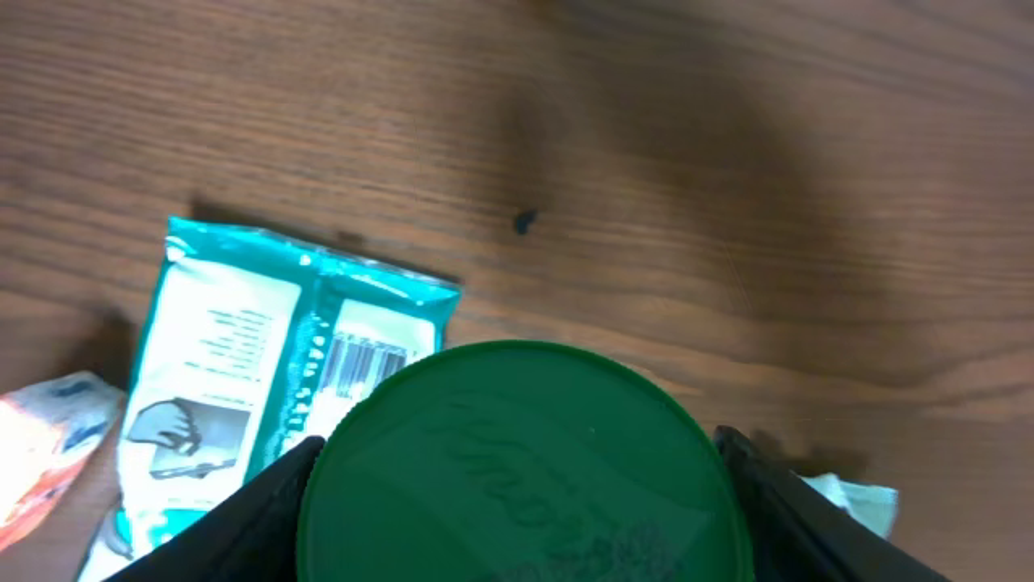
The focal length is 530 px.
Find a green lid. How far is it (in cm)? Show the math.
Position in the image: (519, 468)
Opposite edges: (317, 461), (719, 461)
Span in the image = 719 - 317 = 402 px
Physical span ≈ 5.7 cm
Depth = focal length × physical span / span in the image = 530 × 5.7 / 402 = 7.5 cm
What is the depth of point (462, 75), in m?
0.276
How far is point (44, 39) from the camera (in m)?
0.248
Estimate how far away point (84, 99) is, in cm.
25.0
